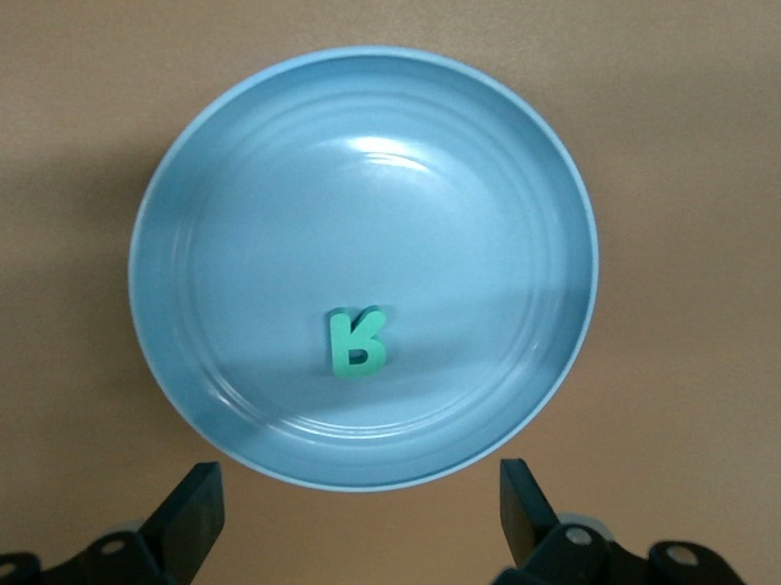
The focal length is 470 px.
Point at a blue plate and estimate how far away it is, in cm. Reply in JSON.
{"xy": [364, 249], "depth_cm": 21.1}
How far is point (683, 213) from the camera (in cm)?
23.2
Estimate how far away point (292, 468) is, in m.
0.225
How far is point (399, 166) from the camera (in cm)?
20.1
